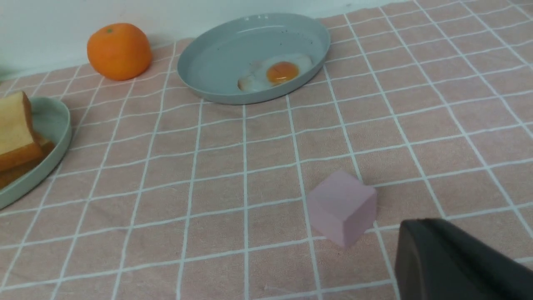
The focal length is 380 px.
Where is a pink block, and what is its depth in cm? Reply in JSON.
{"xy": [341, 208], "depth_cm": 24.5}
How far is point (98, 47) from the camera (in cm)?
46.6
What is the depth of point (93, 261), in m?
0.296
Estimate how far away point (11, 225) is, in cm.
33.9
